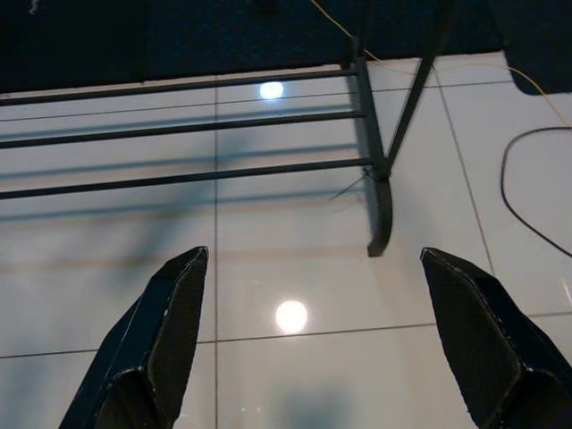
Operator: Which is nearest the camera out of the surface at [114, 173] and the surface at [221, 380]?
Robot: The surface at [221, 380].
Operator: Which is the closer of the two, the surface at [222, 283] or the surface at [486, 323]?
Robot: The surface at [486, 323].
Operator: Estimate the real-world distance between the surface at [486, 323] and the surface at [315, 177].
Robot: ~765 millimetres.
